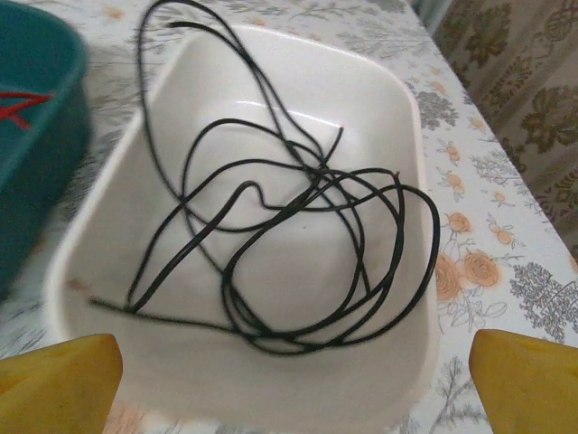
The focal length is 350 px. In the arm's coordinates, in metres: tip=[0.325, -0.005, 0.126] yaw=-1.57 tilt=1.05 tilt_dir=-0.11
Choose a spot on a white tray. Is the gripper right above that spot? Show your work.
White tray: at (272, 398)
Spot straight below the gripper: (256, 403)
Gap right in the image: about 0.008 m
Gap up in the image: about 0.002 m
Image right, in the arm's axes = (cos(yaw), sin(yaw)) = (cos(-1.57), sin(-1.57)) = (0.001, -1.000)
Image up, in the arm's axes = (-sin(yaw), cos(yaw)) = (1.000, 0.001)
Move = gap right * image right + gap up * image up = 0.008 * (0.001, -1.000) + 0.002 * (1.000, 0.001) = (0.002, -0.008) m
New position = tip + move = (0.325, -0.005) + (0.002, -0.008) = (0.327, -0.013) m
Distance to move = sqrt(0.002^2 + (-0.008)^2) = 0.008 m
Lined up (within 0.02 m)? 0.008 < 0.02, so yes
